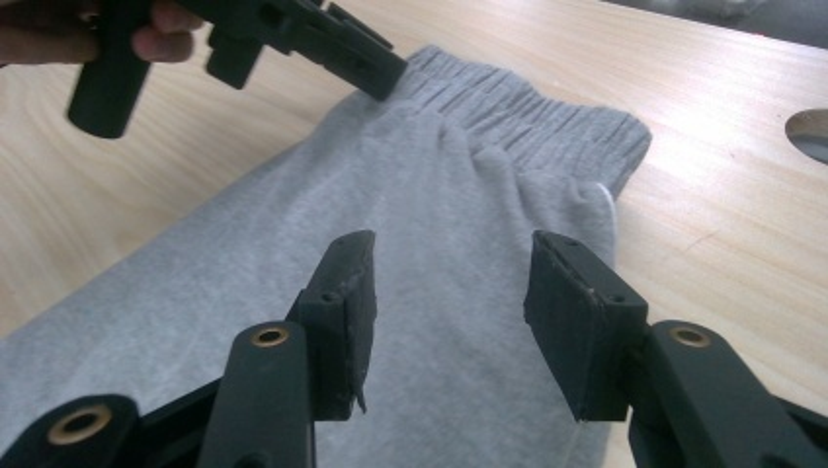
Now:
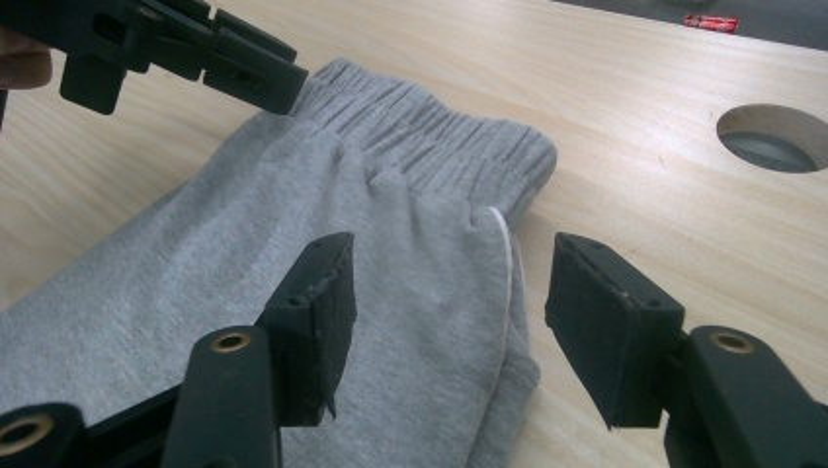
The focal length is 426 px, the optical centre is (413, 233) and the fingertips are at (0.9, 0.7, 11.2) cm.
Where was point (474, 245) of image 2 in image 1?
[584, 214]
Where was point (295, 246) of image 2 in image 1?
[405, 212]
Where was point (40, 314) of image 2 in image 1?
[154, 265]
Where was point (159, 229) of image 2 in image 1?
[272, 191]
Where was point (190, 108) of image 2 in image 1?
[270, 87]
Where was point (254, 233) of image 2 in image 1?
[361, 199]
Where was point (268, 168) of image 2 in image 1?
[371, 142]
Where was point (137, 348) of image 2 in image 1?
[264, 294]
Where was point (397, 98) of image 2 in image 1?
[495, 83]
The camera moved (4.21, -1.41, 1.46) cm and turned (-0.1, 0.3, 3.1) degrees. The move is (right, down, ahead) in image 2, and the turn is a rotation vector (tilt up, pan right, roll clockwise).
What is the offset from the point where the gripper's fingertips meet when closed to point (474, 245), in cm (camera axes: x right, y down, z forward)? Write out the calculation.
Match in image 1: (584, 214)
Lens distortion: small
Corrected for the turn = (584, 214) rotated by (0.1, -0.3, -3.1) degrees = (580, 204)
Shift in x = 580 − 474 = 106 px
Pixels from centre = 580 − 413 = 167 px
Depth = (focal length × move right − pixels from centre × move ahead) / shift = (426 × 4.21 − 167 × 1.46) / 106 = (1793.46 − 243.82) / 106 = 1549.64 / 106 = 14.6 cm
Right of the camera = (x − centre x) × depth / focal length = (474 − 413) × 14.6 / 426 = 2.1 cm
Down from the camera = (y − centre y) × depth / focal length = (245 − 233) × 14.6 / 426 = 0.4 cm
Offset = (right, down, depth) − fingertips = (2.1, 0.4, 14.6) − (0.9, 0.7, 11.2) = (1.2, -0.3, 3.4) cm
If I closed now, would that point be between the fingertips? no
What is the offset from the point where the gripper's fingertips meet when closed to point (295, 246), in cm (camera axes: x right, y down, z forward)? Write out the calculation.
Match in image 1: (405, 212)
Lens distortion: small
Corrected for the turn = (405, 212) rotated by (0.1, -0.3, -3.1) degrees = (402, 212)
Shift in x = 402 − 295 = 107 px
Pixels from centre = 402 − 413 = -11 px
Depth = (focal length × move right − pixels from centre × move ahead) / shift = (426 × 4.21 − (-11) × 1.46) / 107 = (1793.46 − (-16.06)) / 107 = 1809.52 / 107 = 16.9 cm
Right of the camera = (x − centre x) × depth / focal length = (295 − 413) × 16.9 / 426 = -4.7 cm
Down from the camera = (y − centre y) × depth / focal length = (246 − 233) × 16.9 / 426 = 0.5 cm
Offset = (right, down, depth) − fingertips = (-4.7, 0.5, 16.9) − (0.9, 0.7, 11.2) = (-5.6, -0.2, 5.7) cm
If I closed now, would that point be between the fingertips? no
